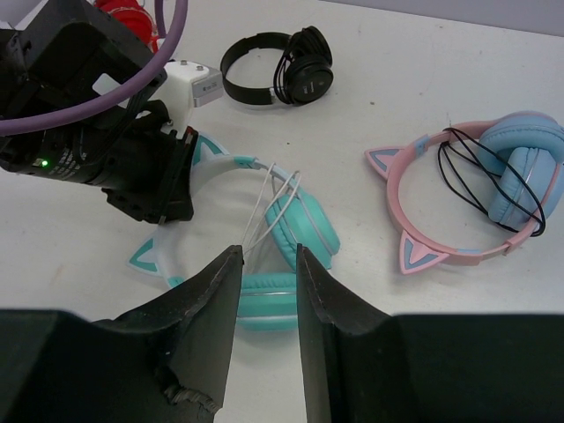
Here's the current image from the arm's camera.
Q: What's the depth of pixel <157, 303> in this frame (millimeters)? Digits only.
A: 84
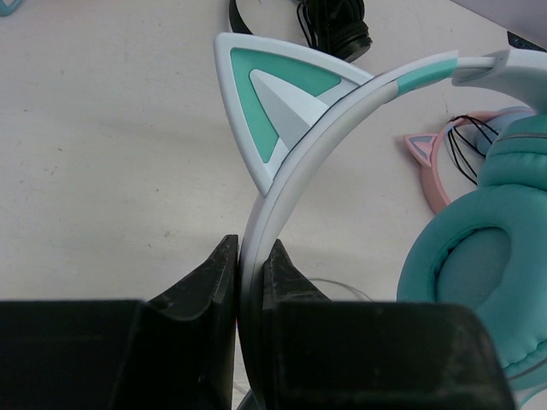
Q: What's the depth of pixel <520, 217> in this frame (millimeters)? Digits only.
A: 138
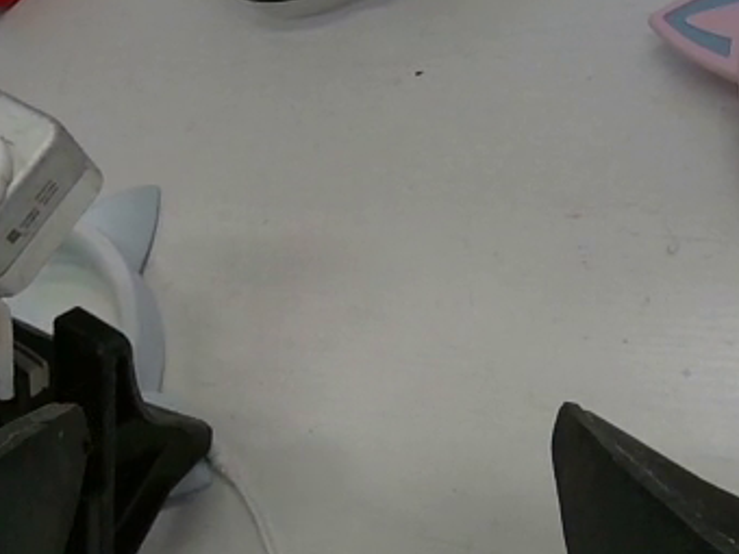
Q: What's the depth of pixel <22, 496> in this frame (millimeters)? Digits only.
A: 120
